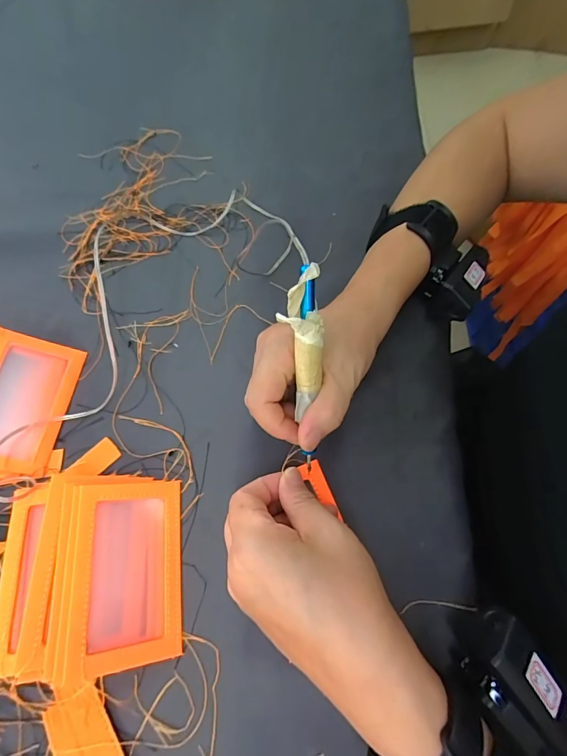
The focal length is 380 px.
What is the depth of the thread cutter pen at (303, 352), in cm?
22.9
